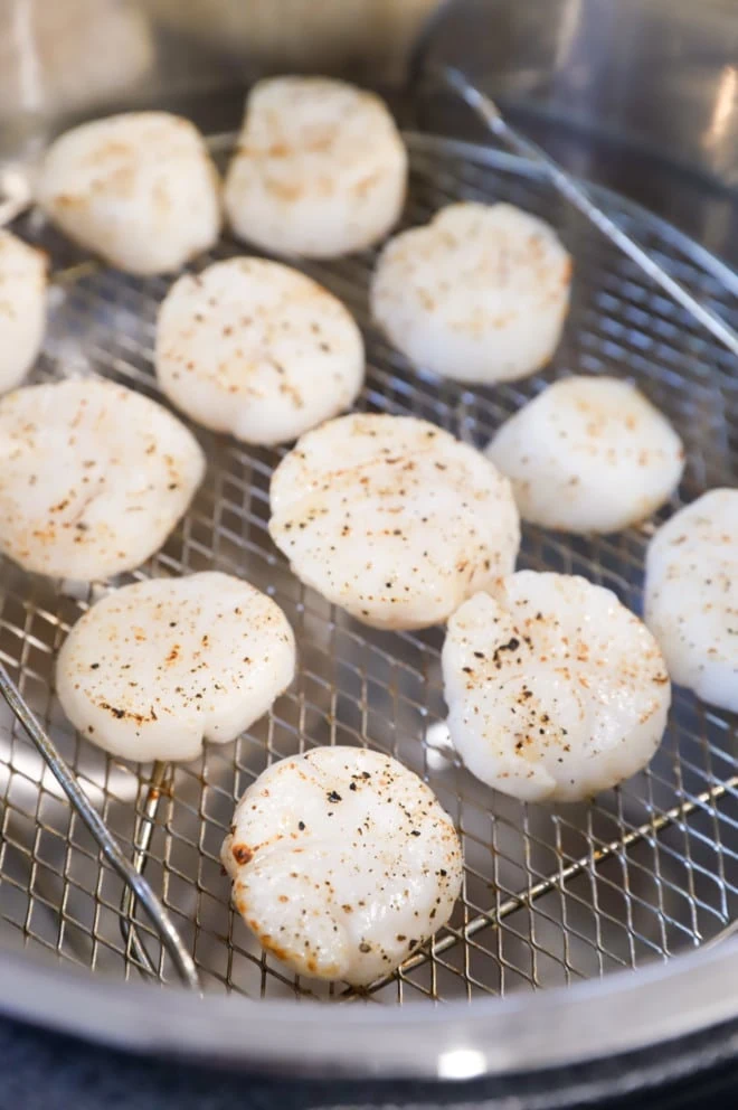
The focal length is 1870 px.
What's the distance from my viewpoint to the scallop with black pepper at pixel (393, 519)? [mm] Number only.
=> 285
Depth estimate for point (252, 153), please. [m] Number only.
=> 0.335
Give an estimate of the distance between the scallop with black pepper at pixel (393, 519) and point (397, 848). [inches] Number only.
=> 2.1
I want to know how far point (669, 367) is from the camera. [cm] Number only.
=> 33.9
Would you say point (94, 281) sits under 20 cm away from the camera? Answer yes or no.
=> no
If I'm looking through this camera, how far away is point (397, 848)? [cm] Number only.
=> 25.7
